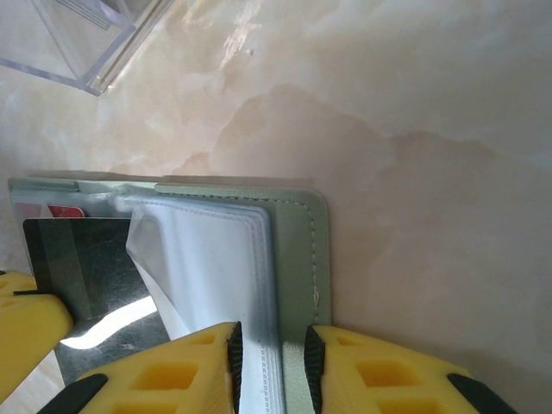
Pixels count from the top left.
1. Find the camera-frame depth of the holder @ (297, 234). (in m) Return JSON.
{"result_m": 0.087}
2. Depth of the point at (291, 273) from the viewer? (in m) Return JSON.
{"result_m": 0.090}
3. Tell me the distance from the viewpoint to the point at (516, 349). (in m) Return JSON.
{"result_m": 0.069}
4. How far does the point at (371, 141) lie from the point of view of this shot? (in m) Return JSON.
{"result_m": 0.073}
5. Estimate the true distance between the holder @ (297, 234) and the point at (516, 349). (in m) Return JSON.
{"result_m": 0.052}
